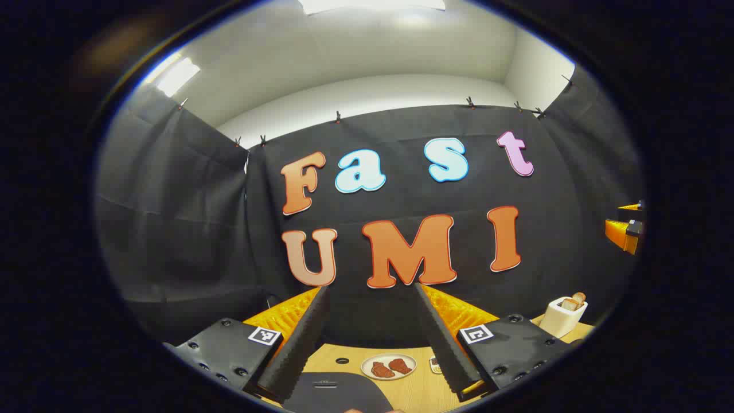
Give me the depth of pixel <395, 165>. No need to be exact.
0.80 m
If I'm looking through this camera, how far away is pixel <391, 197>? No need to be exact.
0.76 m
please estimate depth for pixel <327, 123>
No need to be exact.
1.00 m
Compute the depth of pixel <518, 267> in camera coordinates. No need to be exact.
0.53 m
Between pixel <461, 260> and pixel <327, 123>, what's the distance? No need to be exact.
1.09 m
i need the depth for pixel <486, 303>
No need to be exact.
0.53 m
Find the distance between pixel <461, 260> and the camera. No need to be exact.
0.61 m
